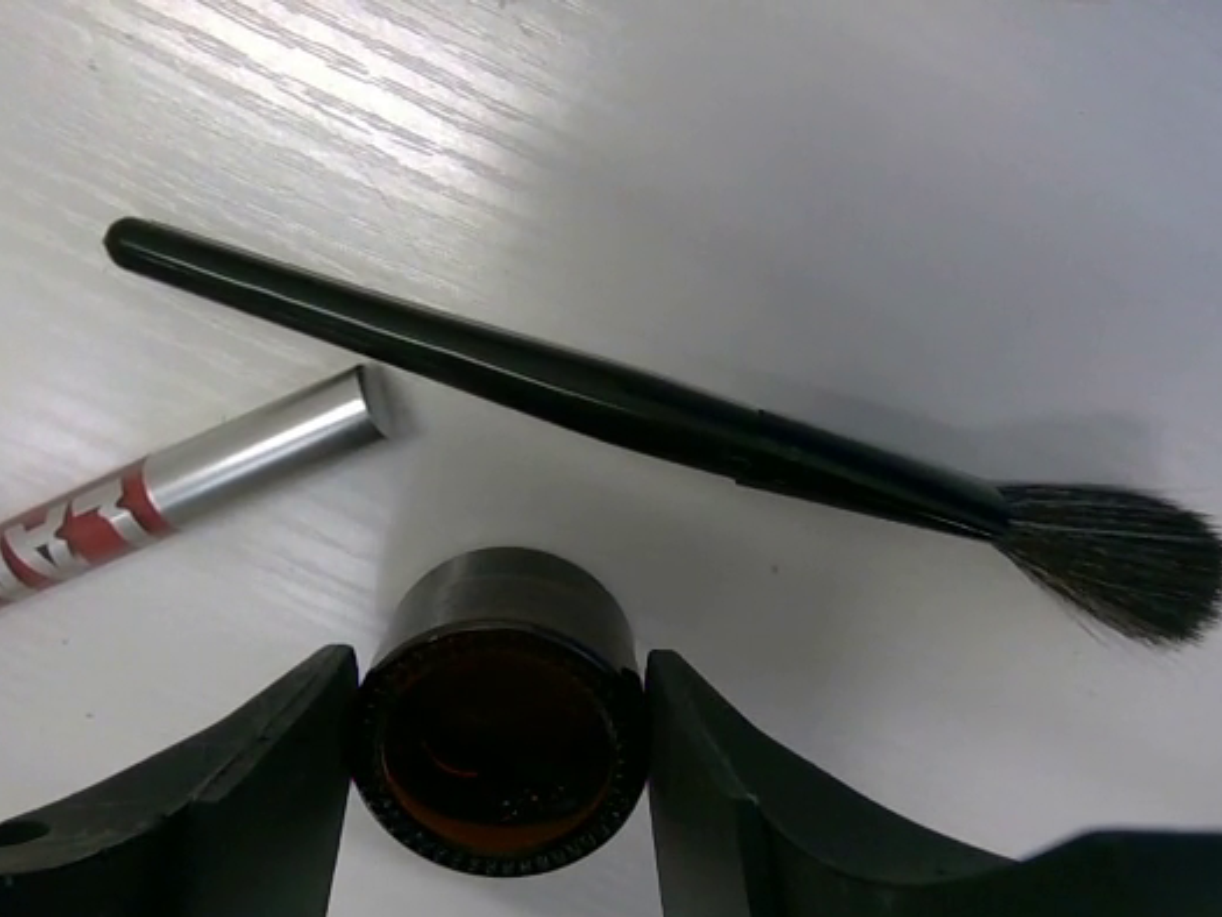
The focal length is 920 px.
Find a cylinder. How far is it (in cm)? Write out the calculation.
Position in the image: (501, 734)
Opposite edges: (477, 874), (539, 551)
Apparent size = sqrt((539 - 477)^2 + (874 - 551)^2) = 329 px
Physical size ≈ 5.1 cm
Depth = focal length * physical size / apparent size = 920 * 5.1 / 329 = 14.3 cm
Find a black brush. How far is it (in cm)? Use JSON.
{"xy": [1144, 564], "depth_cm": 13.5}
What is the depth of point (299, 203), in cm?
13.8
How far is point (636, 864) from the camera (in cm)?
17.9
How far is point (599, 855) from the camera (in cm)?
17.9
